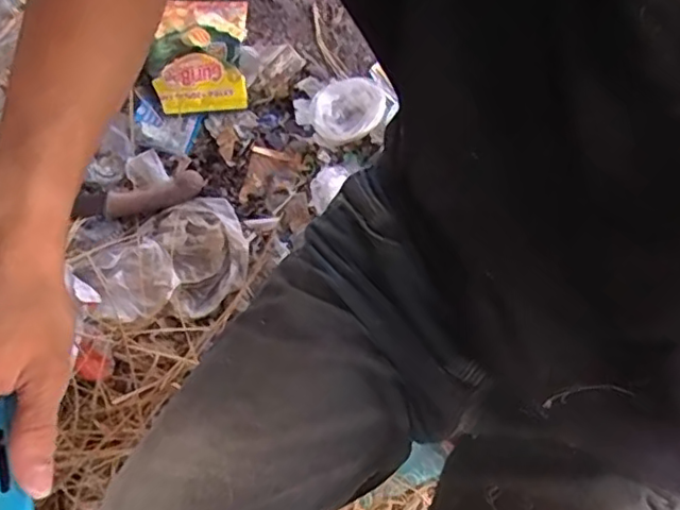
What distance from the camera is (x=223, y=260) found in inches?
32.39

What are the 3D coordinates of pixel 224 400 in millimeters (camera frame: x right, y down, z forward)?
(-88, 111, 486)

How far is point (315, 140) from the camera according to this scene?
0.898 metres

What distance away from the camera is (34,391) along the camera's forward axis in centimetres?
33.8

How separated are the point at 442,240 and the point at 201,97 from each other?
22.86 inches

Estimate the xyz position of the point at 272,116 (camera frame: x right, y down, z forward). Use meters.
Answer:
(-0.097, -0.200, 0.913)

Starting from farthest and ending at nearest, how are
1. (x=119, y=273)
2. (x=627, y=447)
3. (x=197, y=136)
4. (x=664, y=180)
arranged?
(x=197, y=136)
(x=119, y=273)
(x=627, y=447)
(x=664, y=180)

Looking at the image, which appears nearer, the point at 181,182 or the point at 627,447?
the point at 627,447

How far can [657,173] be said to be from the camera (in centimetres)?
35.0

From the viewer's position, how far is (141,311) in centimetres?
79.7

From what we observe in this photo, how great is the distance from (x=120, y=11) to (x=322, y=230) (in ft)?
0.781

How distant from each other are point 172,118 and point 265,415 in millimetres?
554

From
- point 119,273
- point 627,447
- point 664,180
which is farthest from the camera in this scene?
point 119,273

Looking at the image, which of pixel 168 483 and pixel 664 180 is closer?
pixel 664 180

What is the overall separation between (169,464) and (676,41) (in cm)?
42.0

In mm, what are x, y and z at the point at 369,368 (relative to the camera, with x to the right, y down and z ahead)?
(23, 90, 503)

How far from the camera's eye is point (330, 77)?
3.057 feet

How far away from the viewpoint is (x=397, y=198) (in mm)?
479

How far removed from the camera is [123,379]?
76.2 centimetres

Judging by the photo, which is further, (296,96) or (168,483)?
(296,96)

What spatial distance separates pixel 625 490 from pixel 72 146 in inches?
17.04

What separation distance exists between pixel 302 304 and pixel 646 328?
24.8 centimetres

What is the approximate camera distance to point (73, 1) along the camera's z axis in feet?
1.250
